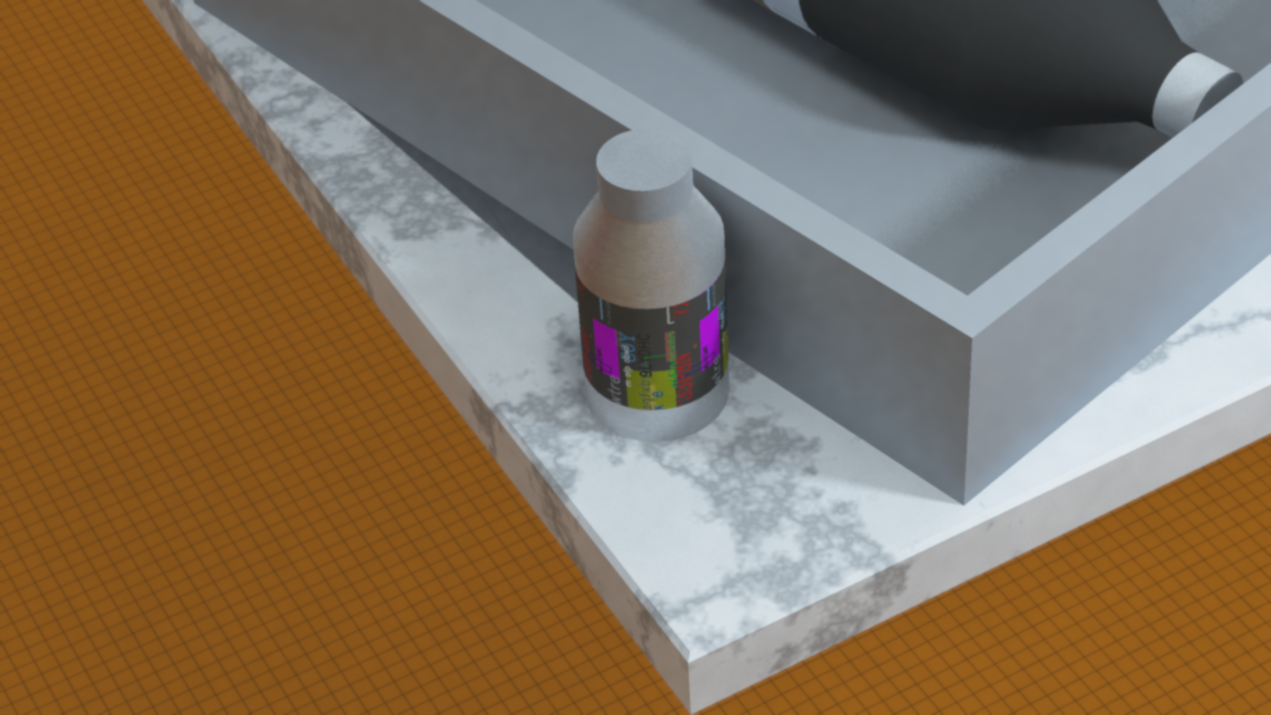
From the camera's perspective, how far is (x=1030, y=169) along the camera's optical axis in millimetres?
1039

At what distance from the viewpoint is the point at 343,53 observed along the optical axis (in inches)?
42.14

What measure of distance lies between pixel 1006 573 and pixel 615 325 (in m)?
1.126

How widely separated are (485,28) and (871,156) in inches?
6.03

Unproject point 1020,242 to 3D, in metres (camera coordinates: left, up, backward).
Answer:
(-0.136, 0.040, -1.010)

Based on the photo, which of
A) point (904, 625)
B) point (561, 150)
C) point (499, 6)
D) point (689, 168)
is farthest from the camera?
point (904, 625)

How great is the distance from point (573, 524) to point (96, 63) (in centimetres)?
162.2

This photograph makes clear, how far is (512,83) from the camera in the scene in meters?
0.992

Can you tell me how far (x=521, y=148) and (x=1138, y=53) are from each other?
21.7 cm

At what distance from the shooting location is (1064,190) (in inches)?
40.52

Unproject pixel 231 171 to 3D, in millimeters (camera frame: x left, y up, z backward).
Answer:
(332, 152, -2354)

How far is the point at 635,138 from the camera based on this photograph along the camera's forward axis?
90.7 centimetres

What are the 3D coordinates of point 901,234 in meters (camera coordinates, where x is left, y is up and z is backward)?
(-0.094, 0.044, -1.016)

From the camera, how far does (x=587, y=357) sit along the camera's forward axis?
3.098 feet

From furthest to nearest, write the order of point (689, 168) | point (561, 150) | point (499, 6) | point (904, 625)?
point (904, 625)
point (499, 6)
point (561, 150)
point (689, 168)

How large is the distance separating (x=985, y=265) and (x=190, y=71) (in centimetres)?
154.9

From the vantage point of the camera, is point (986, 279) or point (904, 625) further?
point (904, 625)

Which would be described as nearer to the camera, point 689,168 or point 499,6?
point 689,168

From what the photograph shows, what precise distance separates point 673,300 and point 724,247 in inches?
1.82

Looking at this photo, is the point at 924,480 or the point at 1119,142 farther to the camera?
the point at 1119,142

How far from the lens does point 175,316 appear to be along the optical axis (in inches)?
87.85

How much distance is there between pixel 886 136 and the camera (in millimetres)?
1056

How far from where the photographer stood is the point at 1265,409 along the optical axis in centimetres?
96.9
